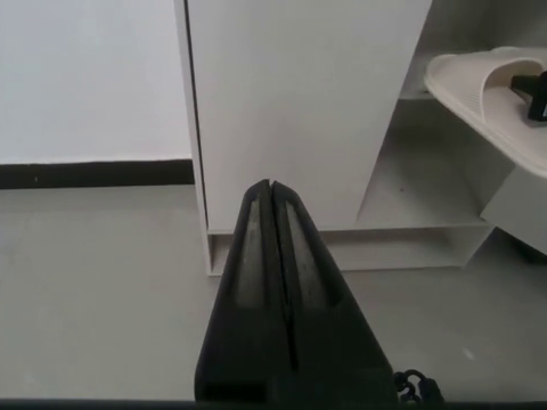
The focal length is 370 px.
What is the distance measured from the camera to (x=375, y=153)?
49.9 centimetres

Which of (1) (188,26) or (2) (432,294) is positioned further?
(2) (432,294)

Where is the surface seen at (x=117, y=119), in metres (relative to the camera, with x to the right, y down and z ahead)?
(-0.299, -0.165, 0.683)

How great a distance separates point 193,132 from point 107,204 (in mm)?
414

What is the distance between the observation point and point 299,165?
496 millimetres

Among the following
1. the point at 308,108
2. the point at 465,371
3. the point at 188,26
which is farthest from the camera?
the point at 465,371

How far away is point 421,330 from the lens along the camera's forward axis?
65.0 centimetres

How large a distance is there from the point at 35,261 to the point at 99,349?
0.226 meters

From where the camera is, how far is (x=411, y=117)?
76.2 centimetres

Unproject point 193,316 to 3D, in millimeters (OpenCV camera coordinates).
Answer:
(-140, 191, 624)

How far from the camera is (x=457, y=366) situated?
2.022 ft

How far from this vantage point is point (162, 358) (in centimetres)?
57.4

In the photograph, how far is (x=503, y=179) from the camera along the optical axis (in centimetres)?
58.6

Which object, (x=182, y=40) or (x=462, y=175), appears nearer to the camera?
(x=182, y=40)

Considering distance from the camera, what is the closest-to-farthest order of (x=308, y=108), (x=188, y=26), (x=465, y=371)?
(x=188, y=26)
(x=308, y=108)
(x=465, y=371)

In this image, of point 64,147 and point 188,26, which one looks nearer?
point 188,26

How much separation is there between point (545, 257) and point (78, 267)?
35.66 inches

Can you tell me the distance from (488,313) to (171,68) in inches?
27.78

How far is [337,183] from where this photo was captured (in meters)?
0.532

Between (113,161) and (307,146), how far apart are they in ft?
1.506

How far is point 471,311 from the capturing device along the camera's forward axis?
0.684 meters

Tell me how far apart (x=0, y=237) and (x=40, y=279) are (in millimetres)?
142

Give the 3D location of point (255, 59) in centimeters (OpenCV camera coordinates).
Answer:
(-2.0, -15.0, 38.4)
